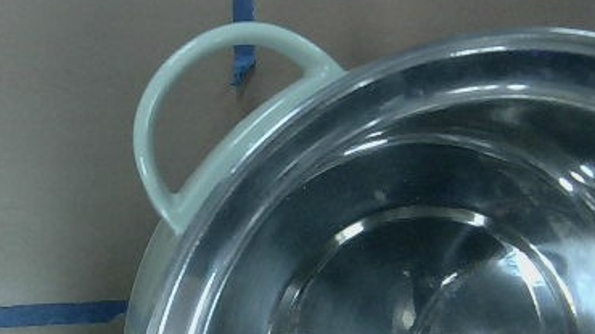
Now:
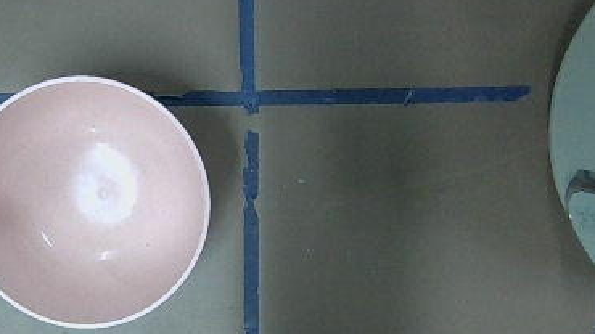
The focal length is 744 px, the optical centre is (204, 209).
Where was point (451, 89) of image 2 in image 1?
[12, 310]
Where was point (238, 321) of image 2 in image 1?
out of view
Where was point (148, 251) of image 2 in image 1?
out of view
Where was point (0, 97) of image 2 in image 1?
out of view
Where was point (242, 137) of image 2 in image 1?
out of view
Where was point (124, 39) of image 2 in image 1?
out of view
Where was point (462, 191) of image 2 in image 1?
out of view
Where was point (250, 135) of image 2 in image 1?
out of view
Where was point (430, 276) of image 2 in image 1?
out of view
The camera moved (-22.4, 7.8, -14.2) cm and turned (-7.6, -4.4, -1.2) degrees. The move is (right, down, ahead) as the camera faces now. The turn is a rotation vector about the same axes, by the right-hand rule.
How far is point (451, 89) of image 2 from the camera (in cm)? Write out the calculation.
In image 1: (12, 310)
Lens distortion: small
Corrected for the turn = (12, 310) rotated by (7.6, 4.4, 1.2) degrees = (72, 206)
Shift in x = 72 - 451 = -379 px
Pixels from centre = 72 - 204 = -132 px
Depth = (focal length · move right - pixels from centre · move ahead) / shift = (744 · (-22.4) - (-132) · (-14.2)) / (-379) = (-16665.6 - 1874.4) / (-379) = -18540 / (-379) = 48.9 cm
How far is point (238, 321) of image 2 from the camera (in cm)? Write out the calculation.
In image 1: out of view, so can't triangulate
Depth by eye ≈ 51.8 cm
